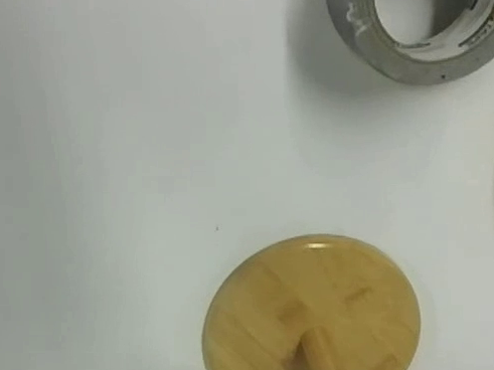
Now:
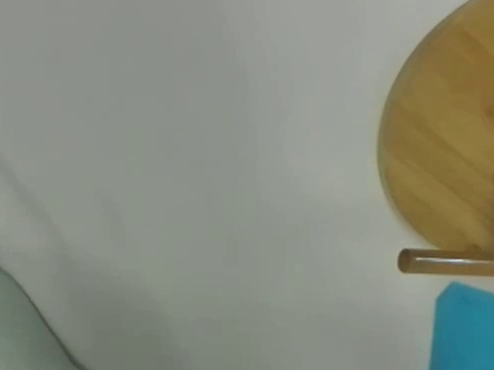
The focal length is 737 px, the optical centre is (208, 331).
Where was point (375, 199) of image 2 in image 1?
out of view
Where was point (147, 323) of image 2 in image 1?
out of view
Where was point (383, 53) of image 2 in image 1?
[211, 271]
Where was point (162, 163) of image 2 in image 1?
[37, 329]
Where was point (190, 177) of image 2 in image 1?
[58, 342]
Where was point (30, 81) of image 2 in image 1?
out of view
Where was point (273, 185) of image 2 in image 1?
[122, 353]
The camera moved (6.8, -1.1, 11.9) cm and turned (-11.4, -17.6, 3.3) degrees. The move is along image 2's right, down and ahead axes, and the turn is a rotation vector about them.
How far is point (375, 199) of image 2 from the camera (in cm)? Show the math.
Match in image 1: out of view, so can't triangulate
Estimated depth: about 43.7 cm
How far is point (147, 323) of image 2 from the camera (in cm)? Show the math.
Match in image 1: out of view, so can't triangulate
Estimated depth: about 52.6 cm
